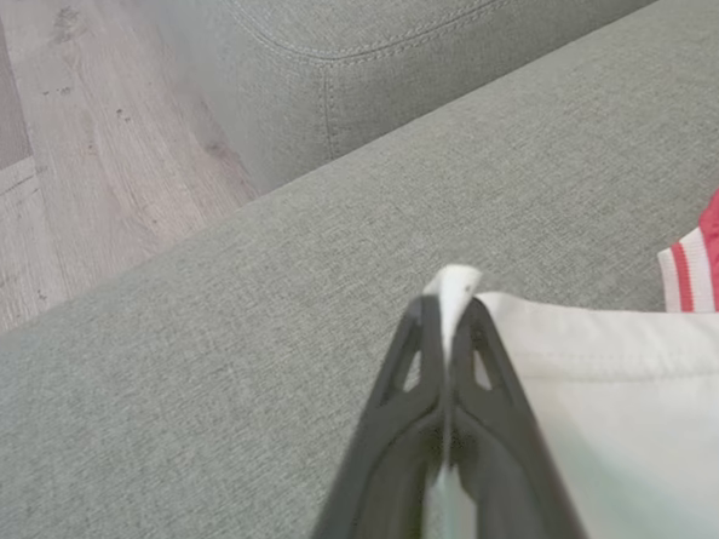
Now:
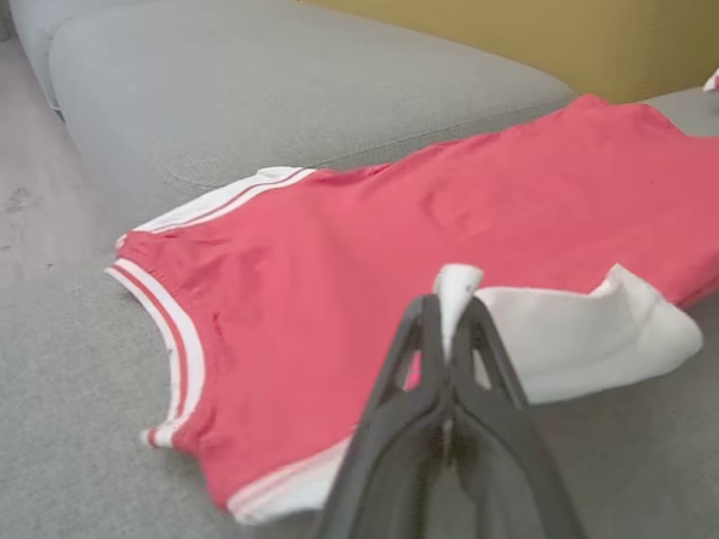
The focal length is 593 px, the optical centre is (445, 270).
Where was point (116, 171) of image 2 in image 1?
[181, 14]
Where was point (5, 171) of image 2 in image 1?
out of view
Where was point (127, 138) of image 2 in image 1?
out of view
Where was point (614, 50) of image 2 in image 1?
out of view
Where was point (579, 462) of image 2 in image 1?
out of view
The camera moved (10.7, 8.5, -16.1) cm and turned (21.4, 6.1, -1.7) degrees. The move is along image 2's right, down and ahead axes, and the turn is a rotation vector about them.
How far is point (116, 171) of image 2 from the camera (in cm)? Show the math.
Same point in image 1: (181, 14)
Lens distortion: small
With the camera's turn undone = (181, 14) rotated by (-21.4, -6.1, 1.7) degrees = (133, 235)
Parallax in y = 235 - 171 = 64 px
Pixels from centre = 235 - 270 = -35 px
Depth = (focal length * move down - pixels from centre * move ahead) / parallax = (593 * 8.5 - (-35) * (-16.1)) / 64 = (5040.5 - 563.5) / 64 = 4477 / 64 = 70.0 cm
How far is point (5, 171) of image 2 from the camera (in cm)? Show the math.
Same point in image 1: out of view, so can't triangulate
Estimated depth: about 143.2 cm
